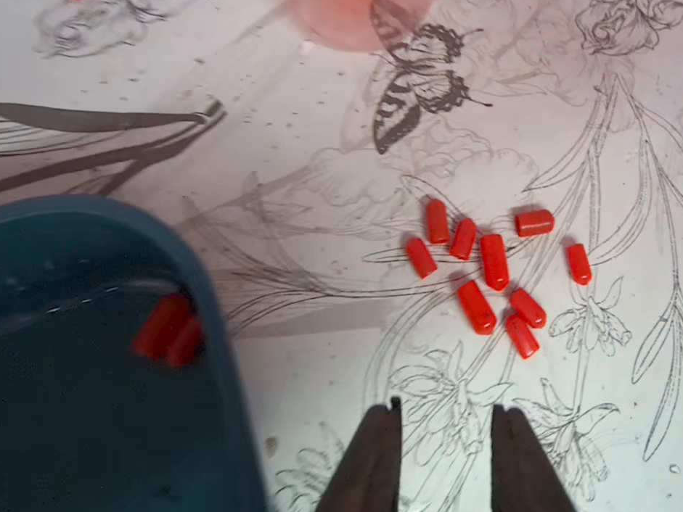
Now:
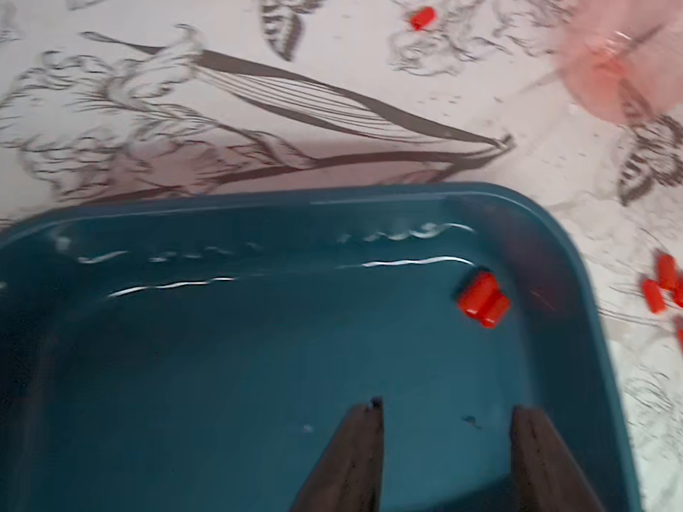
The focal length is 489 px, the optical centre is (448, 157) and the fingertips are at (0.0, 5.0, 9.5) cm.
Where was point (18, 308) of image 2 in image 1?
out of view
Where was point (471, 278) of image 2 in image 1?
[148, 310]
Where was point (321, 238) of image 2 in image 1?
out of view
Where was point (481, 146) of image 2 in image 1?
[176, 127]
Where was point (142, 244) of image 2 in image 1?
out of view
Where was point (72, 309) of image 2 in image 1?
out of view
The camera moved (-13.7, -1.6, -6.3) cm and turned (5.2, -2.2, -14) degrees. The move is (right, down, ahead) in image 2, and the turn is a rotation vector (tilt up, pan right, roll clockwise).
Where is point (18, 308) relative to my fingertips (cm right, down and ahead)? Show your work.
Match in image 1: out of view, so can't triangulate
Estimated depth ≈ 19.6 cm
Right of the camera ≈ -17.2 cm
Down from the camera ≈ 5.7 cm
Offset = (right, down, depth) - fingertips = (-17.2, 5.7, 19.6) - (0.0, 5.0, 9.5) = (-17.2, 0.7, 10.1) cm
Between the fingers? no
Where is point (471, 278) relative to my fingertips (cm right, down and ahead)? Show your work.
Match in image 1: (148, 310)
Lens distortion: small
Without the rotation = (148, 310) rotated by (-5.2, 2.2, 14) degrees = (133, 279)
Parallax in x = 133 - 471 = -338 px
Pixels from centre = 133 - 448 = -315 px
Depth = (focal length · move right - pixels from centre · move ahead) / parallax = (489 · (-13.7) - (-315) · (-6.3)) / (-338) = (-6699.3 - 1984.5) / (-338) = -8683.8 / (-338) = 25.7 cm
Right of the camera ≈ 1.2 cm
Down from the camera ≈ 6.0 cm
Offset = (right, down, depth) - fingertips = (1.2, 6.0, 25.7) - (0.0, 5.0, 9.5) = (1.2, 1.0, 16.2) cm
Between the fingers? no
